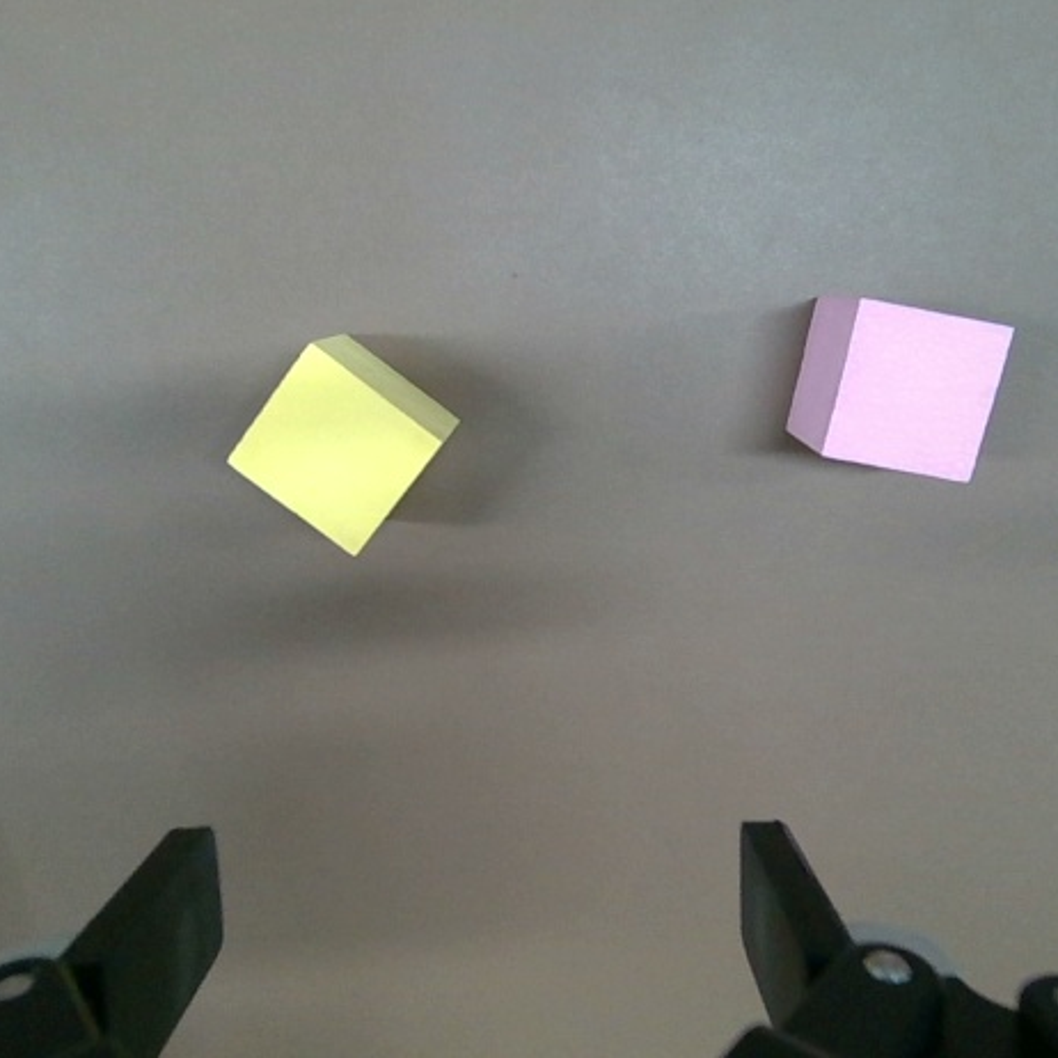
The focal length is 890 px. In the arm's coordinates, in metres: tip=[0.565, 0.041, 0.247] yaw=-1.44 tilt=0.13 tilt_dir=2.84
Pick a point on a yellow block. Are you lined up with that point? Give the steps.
Yellow block: pixel (340, 440)
Where the gripper would land: (542, 513)
Gap right in the image ≈ -0.075 m
Gap up in the image ≈ 0.044 m
Image right, in the arm's axes = (cos(yaw), sin(yaw)) = (cos(-1.44), sin(-1.44)) = (0.130, -0.991)
Image up, in the arm's axes = (-sin(yaw), cos(yaw)) = (0.991, 0.130)
Move = gap right * image right + gap up * image up = -0.075 * (0.130, -0.991) + 0.044 * (0.991, 0.130) = (0.034, 0.080) m
Target = tip + move = (0.565, 0.041) + (0.034, 0.080) = (0.599, 0.121) m
Length of the move = sqrt(0.034^2 + 0.080^2) = 0.087 m
Lined up (within 0.02 m)? 0.087 >= 0.02, so no
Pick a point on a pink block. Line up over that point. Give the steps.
Pink block: pixel (898, 381)
Where the gripper would land: (542, 513)
Gap right in the image ≈ 0.137 m
Gap up in the image ≈ 0.066 m
Image right, in the arm's axes = (cos(yaw), sin(yaw)) = (cos(-1.44), sin(-1.44)) = (0.130, -0.991)
Image up, in the arm's axes = (-sin(yaw), cos(yaw)) = (0.991, 0.130)
Move = gap right * image right + gap up * image up = 0.137 * (0.130, -0.991) + 0.066 * (0.991, 0.130) = (0.083, -0.127) m
Target = tip + move = (0.565, 0.041) + (0.083, -0.127) = (0.648, -0.086) m
Length of the move = sqrt(0.083^2 + (-0.127)^2) = 0.152 m
Lined up before the move (within 0.02 m)? 0.152 >= 0.02, so no
